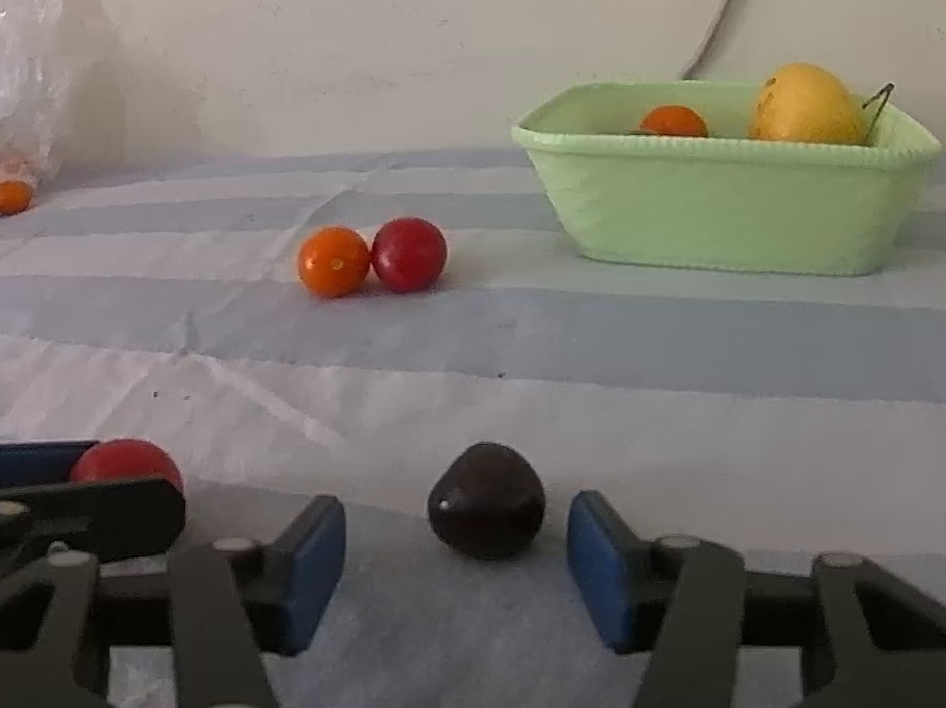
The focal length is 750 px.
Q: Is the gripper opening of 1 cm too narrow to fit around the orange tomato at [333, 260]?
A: yep
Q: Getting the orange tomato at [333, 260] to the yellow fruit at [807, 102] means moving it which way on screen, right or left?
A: right
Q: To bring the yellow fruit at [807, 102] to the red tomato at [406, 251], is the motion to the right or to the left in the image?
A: left
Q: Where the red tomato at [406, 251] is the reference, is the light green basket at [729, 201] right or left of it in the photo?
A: right
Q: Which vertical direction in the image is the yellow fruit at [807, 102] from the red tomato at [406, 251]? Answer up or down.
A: up
